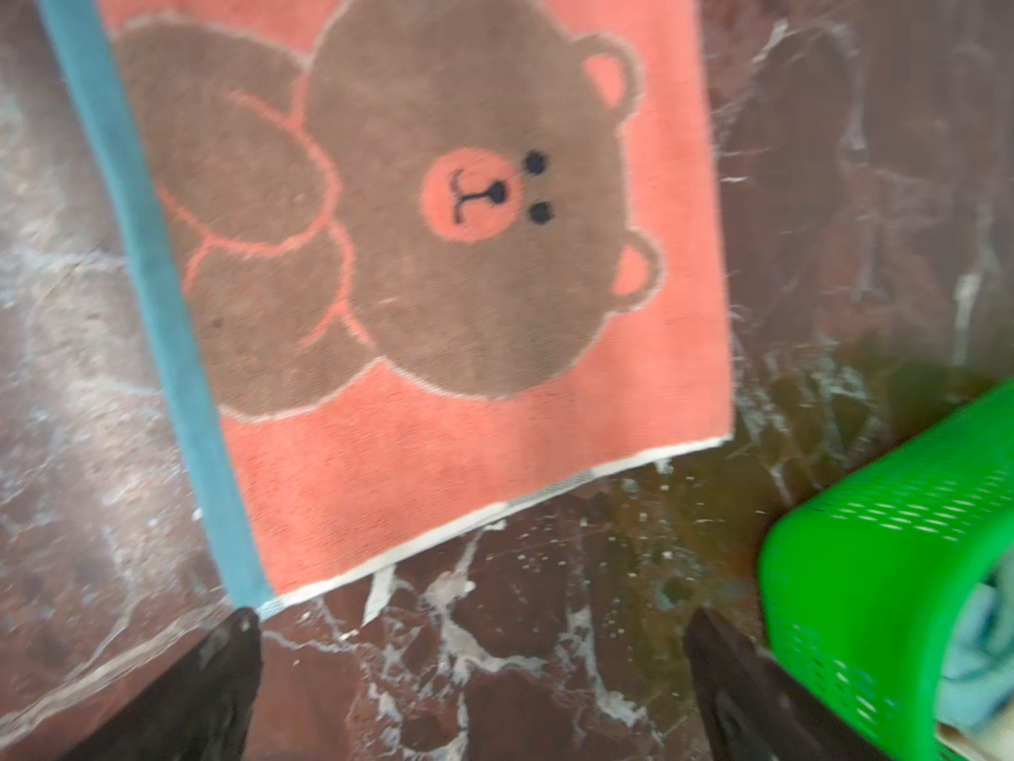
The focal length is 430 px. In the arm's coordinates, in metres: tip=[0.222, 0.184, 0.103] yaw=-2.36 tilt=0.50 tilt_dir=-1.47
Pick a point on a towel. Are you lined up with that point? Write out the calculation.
Towel: pixel (436, 210)
Going straight down, the gripper lands at: (391, 491)
Gap right in the picture ≈ 0.020 m
Gap up in the picture ≈ 0.111 m
Picture right, in the arm's axes = (cos(yaw), sin(yaw)) = (cos(-2.36), sin(-2.36)) = (-0.710, -0.704)
Picture up, in the arm's axes = (-sin(yaw), cos(yaw)) = (0.704, -0.710)
Move = gap right · picture right + gap up · picture up = 0.020 · (-0.710, -0.704) + 0.111 · (0.704, -0.710) = (0.064, -0.093) m
Target = tip + move = (0.222, 0.184) + (0.064, -0.093) = (0.286, 0.091) m
Distance to move = √(0.064² + (-0.093)²) = 0.113 m
Lined up (within 0.02 m)? 0.113 ≥ 0.02, so no
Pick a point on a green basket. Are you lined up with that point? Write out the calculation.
Green basket: pixel (875, 561)
Going straight down, the gripper lands at: (391, 491)
Gap right in the picture ≈ 0.230 m
Gap up in the picture ≈ -0.041 m
Picture right, in the arm's axes = (cos(yaw), sin(yaw)) = (cos(-2.36), sin(-2.36)) = (-0.710, -0.704)
Picture up, in the arm's axes = (-sin(yaw), cos(yaw)) = (0.704, -0.710)
Move = gap right · picture right + gap up · picture up = 0.230 · (-0.710, -0.704) + (-0.041) · (0.704, -0.710) = (-0.192, -0.133) m
Target = tip + move = (0.222, 0.184) + (-0.192, -0.133) = (0.030, 0.051) m
Distance to move = √((-0.192)² + (-0.133)²) = 0.234 m
Lined up (within 0.02 m)? 0.234 ≥ 0.02, so no
